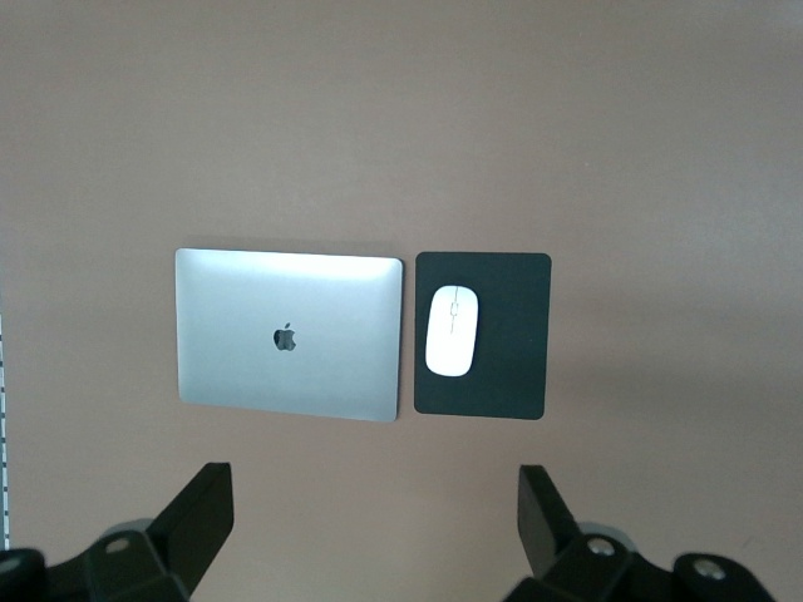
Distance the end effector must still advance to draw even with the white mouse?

17.2 in.

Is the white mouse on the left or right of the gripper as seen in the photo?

Right.

